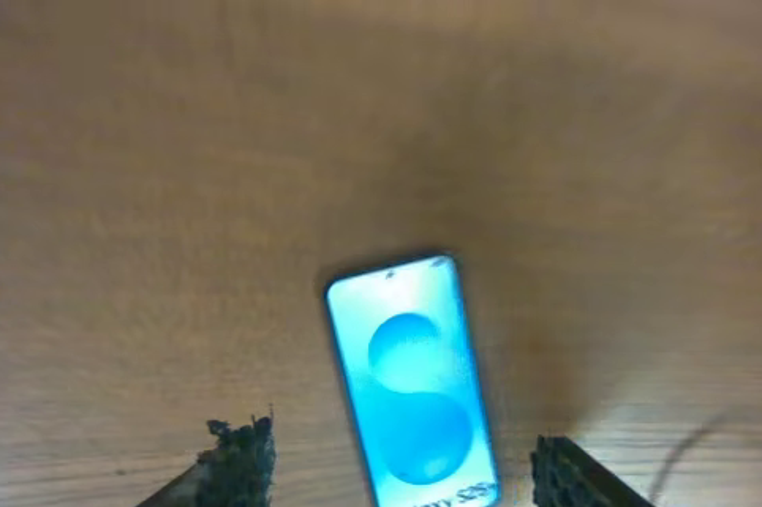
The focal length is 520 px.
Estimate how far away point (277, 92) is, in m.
0.27
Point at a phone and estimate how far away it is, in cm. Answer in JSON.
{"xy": [397, 310], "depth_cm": 28.5}
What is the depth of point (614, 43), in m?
0.32
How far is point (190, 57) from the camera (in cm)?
25.8
